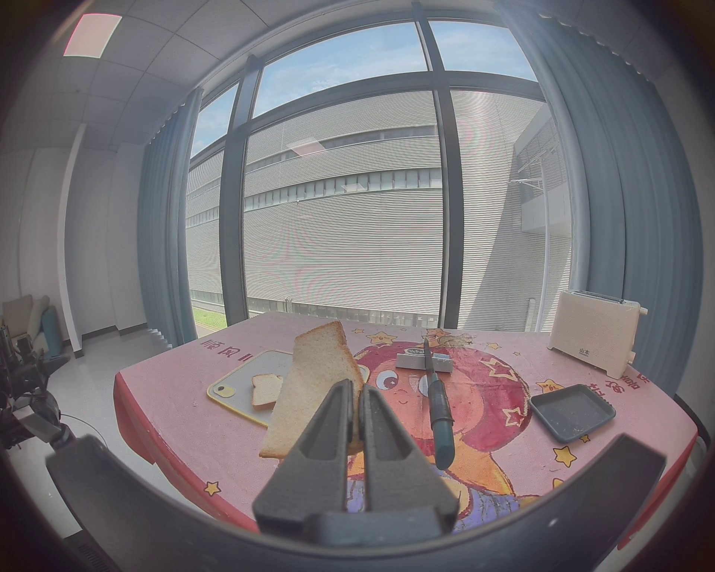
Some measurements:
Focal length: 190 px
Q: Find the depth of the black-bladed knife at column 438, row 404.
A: Somewhere near 0.196m.
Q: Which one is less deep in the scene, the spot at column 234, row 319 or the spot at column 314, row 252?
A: The spot at column 314, row 252 is the nearer one.
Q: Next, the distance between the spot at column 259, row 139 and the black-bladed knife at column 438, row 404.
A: Around 1.774m, point to point.
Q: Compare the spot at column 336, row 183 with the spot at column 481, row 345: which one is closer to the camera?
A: The nearer one is the spot at column 481, row 345.
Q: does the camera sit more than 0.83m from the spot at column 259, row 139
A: Yes.
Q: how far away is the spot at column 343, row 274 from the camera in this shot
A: Its depth is about 1.122m.
